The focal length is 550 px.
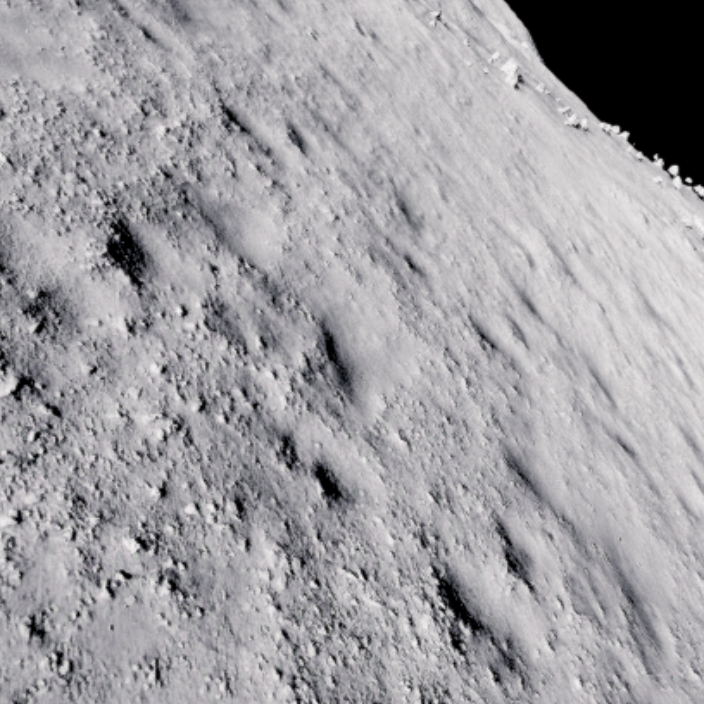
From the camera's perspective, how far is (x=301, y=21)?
36.5 feet

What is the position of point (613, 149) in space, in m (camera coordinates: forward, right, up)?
(22.43, 10.13, 7.78)

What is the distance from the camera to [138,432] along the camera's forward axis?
3.23m

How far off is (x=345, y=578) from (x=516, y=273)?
747 centimetres

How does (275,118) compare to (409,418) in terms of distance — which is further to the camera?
(275,118)

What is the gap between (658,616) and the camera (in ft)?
19.2

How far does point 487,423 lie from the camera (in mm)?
6067

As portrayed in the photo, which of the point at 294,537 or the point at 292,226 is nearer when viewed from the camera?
the point at 294,537

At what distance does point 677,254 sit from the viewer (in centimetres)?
1719

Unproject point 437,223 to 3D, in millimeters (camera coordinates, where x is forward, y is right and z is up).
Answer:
(8954, 1334, 1996)

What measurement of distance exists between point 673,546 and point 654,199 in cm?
1653

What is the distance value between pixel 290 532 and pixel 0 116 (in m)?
3.71

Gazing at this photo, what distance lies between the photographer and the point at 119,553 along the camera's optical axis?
271cm

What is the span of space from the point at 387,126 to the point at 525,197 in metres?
4.24

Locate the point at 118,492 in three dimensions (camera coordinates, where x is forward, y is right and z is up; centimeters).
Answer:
(290, -127, -77)

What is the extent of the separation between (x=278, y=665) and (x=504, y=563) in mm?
2525

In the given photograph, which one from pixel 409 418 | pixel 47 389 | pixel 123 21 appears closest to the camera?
pixel 47 389

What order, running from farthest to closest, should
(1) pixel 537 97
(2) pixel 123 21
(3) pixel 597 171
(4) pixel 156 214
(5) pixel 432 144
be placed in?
(1) pixel 537 97 > (3) pixel 597 171 > (5) pixel 432 144 > (2) pixel 123 21 > (4) pixel 156 214

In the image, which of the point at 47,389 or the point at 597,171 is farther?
the point at 597,171

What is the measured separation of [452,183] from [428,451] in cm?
709

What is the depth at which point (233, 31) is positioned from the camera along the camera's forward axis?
8566 mm

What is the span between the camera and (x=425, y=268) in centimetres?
764

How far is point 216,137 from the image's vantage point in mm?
6197
